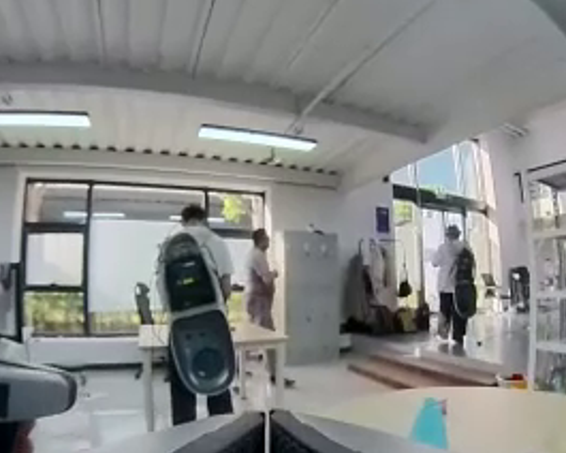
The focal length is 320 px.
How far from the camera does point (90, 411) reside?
232.8 cm

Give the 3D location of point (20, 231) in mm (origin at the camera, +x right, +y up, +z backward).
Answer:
(-3492, 1, -3554)

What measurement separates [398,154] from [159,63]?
9.899 feet

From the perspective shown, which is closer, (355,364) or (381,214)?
(355,364)

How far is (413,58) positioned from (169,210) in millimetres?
3608

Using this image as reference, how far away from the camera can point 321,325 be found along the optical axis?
4.38 meters

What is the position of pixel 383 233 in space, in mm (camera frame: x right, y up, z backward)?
(1769, -117, -5593)

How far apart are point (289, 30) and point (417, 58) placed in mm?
1080

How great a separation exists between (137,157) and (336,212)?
3145 millimetres

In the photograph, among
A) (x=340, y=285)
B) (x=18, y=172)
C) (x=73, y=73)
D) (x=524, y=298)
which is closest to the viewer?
(x=73, y=73)

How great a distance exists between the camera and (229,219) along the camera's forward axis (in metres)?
4.86

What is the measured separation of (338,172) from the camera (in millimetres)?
5254

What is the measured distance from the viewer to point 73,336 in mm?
3726

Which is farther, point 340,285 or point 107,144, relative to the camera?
point 340,285

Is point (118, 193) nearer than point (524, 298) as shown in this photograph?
Yes

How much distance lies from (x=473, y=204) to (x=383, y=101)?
4.84 meters

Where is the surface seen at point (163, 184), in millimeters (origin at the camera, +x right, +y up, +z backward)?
(-1731, 628, -4518)

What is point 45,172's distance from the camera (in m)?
3.79

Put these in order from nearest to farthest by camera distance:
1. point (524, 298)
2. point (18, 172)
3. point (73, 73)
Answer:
point (73, 73) → point (18, 172) → point (524, 298)

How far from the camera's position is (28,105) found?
8.783 ft

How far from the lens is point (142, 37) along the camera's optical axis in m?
2.09

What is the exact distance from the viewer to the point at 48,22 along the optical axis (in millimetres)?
1744

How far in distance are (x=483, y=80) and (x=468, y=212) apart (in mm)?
4765
